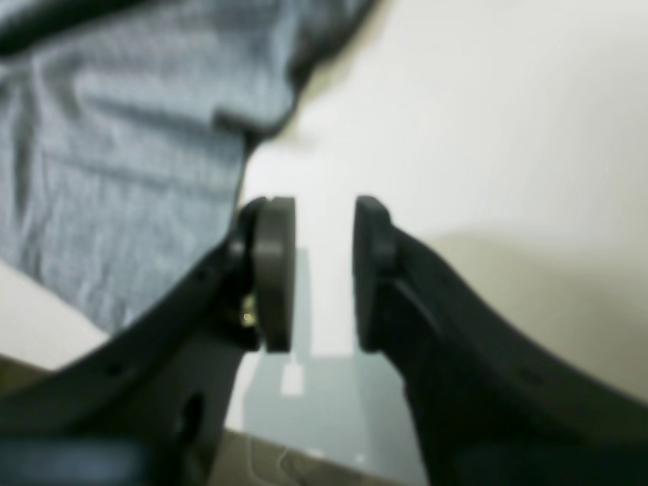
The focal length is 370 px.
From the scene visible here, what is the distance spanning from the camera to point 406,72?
13.7 cm

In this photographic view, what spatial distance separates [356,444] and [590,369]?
0.322 ft

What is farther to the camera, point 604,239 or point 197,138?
point 197,138

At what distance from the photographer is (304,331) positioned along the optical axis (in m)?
0.168

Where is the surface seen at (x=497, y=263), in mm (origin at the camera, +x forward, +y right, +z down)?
(135, 63, 8)

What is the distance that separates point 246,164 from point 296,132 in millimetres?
29

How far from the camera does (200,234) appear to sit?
0.182 m

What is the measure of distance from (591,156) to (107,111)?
0.715 feet

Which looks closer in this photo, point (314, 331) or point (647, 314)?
point (647, 314)

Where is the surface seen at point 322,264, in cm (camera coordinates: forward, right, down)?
(16.0, -0.1, 1.0)

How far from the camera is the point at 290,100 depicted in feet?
0.508

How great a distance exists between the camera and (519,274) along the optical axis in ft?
0.436

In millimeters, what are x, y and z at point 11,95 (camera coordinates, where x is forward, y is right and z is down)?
(219, -189, -89)

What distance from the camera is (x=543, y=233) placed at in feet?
0.421

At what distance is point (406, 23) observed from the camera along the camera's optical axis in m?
0.134

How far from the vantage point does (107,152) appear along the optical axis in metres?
0.198

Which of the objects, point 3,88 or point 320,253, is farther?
point 3,88

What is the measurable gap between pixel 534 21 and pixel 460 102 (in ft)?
0.107

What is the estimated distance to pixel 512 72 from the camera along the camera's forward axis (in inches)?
4.94

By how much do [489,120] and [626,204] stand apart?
0.051 metres

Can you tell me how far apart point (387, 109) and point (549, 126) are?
0.055m
